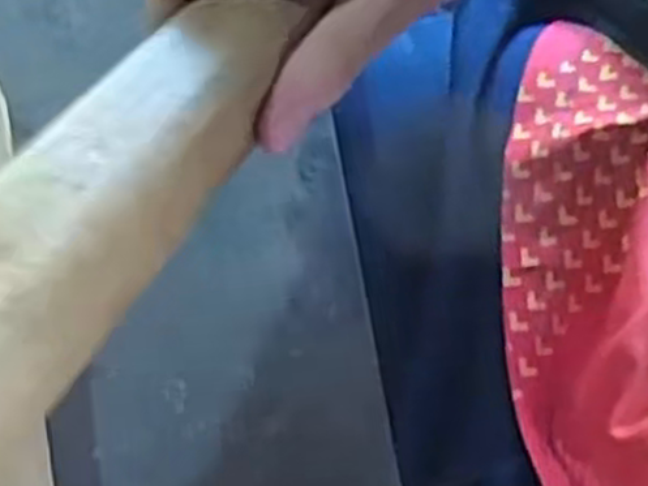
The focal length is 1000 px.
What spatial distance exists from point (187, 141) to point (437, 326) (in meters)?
0.169

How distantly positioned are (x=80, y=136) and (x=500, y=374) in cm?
21.0

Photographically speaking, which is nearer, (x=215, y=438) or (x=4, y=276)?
(x=4, y=276)

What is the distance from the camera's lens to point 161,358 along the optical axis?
344 millimetres

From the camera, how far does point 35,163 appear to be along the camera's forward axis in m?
0.248

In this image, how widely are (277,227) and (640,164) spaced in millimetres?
137

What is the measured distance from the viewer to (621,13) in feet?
1.459

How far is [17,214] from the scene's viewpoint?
238 mm

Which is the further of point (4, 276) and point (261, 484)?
point (261, 484)

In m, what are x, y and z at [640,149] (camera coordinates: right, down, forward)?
(0.115, -0.034, 0.391)

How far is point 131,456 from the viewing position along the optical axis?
33.2 centimetres

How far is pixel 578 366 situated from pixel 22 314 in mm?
222

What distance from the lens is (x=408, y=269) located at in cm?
39.9

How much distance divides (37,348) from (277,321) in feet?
0.440

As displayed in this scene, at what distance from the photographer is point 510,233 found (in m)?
0.390

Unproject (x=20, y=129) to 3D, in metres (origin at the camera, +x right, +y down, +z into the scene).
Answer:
(-0.112, -0.042, 0.361)

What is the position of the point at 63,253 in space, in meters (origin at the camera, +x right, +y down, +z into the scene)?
(-0.062, 0.002, 0.234)

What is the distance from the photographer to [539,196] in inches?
15.34

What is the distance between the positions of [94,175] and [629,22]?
280mm

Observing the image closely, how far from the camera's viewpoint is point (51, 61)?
37.0 centimetres
